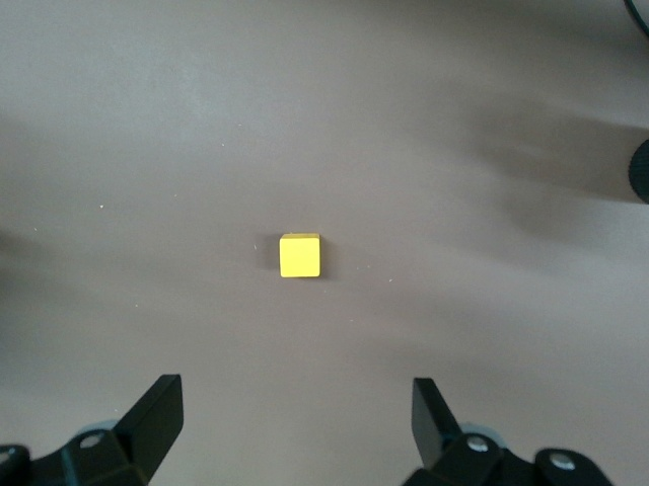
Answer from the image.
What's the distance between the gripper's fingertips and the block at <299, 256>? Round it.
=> 33 cm
